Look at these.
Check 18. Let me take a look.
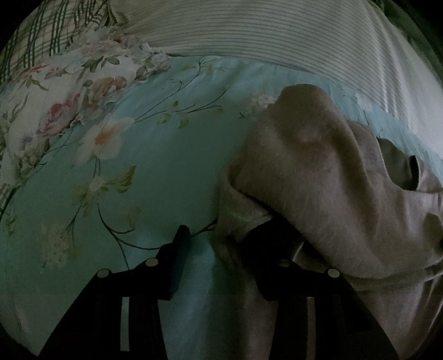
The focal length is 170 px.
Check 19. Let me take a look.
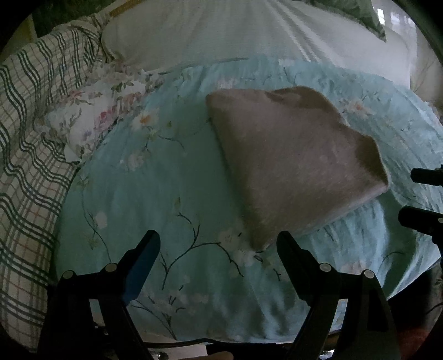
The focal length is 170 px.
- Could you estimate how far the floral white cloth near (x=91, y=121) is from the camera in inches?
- about 14.0 inches
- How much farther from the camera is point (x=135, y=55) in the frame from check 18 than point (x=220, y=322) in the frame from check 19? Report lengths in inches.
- 5.1 inches
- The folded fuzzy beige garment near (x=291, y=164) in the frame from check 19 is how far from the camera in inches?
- about 7.7 inches
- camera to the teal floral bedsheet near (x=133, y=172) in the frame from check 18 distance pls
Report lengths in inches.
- about 6.1 inches
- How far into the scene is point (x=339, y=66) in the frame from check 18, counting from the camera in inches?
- about 8.8 inches
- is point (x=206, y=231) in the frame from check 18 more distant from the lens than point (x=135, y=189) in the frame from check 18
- no
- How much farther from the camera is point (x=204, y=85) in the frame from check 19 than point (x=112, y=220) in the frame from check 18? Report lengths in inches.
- 11.6 inches
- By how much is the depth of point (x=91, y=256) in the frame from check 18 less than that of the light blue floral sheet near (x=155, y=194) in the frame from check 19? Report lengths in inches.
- 5.8 inches
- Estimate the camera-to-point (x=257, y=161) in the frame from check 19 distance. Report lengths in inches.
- about 8.0 inches
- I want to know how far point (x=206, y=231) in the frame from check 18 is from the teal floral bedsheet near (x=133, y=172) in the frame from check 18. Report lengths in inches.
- about 3.7 inches
